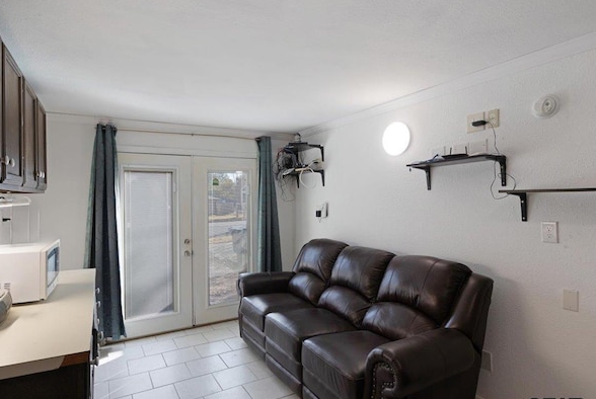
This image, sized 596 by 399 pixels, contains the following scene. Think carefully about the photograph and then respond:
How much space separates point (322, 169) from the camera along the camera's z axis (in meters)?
4.09

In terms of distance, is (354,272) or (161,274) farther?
(161,274)

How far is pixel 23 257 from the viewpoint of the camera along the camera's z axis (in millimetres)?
1944

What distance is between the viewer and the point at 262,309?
3075mm

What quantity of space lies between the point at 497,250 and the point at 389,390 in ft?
4.08

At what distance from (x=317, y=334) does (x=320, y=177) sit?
6.83 ft

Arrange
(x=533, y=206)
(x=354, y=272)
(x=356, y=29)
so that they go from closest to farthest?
(x=356, y=29) < (x=533, y=206) < (x=354, y=272)

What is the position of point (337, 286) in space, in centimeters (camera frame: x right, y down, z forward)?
(36, 81, 317)

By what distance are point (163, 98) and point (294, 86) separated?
1169 mm

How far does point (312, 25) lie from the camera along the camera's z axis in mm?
1728

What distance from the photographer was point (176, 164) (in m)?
3.87

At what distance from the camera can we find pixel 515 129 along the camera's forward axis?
227cm

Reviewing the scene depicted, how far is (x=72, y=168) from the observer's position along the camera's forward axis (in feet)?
11.1

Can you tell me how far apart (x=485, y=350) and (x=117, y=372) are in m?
2.98

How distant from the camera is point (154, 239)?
3.81 meters

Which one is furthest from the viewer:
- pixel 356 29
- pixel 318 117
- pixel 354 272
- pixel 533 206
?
pixel 318 117

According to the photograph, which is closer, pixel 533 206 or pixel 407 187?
pixel 533 206

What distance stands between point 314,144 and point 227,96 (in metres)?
1.61

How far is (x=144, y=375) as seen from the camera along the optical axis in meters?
2.90

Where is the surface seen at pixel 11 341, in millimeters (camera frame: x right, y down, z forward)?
(-1237, 615, 1429)

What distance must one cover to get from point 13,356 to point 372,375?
5.45 feet

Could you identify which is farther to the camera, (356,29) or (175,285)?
(175,285)

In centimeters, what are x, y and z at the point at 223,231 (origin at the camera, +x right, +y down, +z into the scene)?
(-94, 40, 421)
